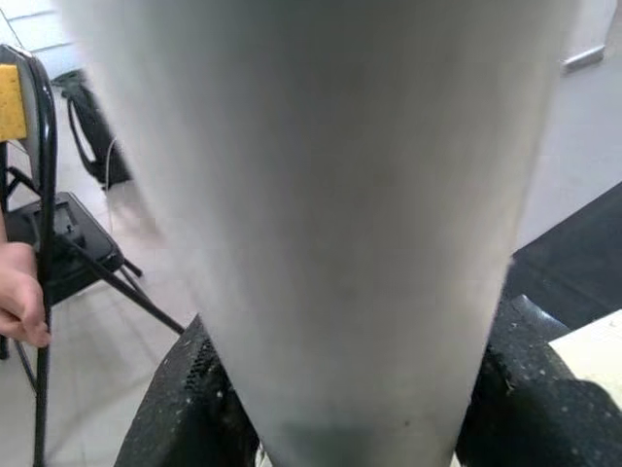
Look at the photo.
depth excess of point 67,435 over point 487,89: 941 mm.
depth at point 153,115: 49 mm.
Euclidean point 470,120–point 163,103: 35 mm.
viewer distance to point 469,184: 51 mm.
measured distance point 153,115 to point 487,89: 39 mm.
